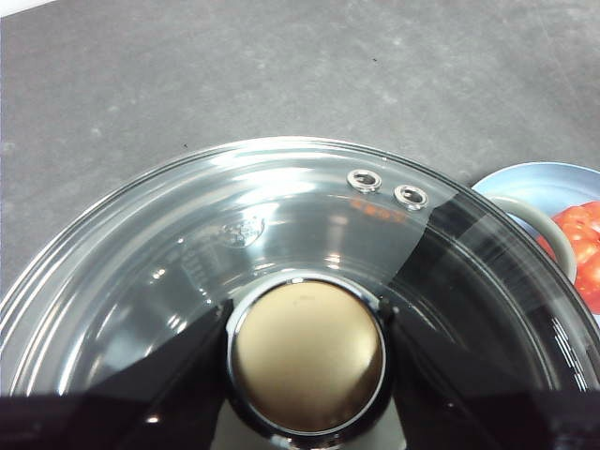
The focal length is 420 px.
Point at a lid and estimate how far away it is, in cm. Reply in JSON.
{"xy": [405, 271], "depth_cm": 17.9}
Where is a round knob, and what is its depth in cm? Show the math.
Location: (307, 360)
Endpoints: (234, 351), (382, 362)
Span in the image = √((382 − 234)² + (362 − 351)²) = 148 px
Real span ≈ 3.6 cm
Depth = focal length × real span ÷ span in the image = 420 × 3.6 ÷ 148 = 10.2 cm
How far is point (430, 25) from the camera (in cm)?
51.3
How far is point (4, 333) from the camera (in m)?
0.140
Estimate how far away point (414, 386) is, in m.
0.097
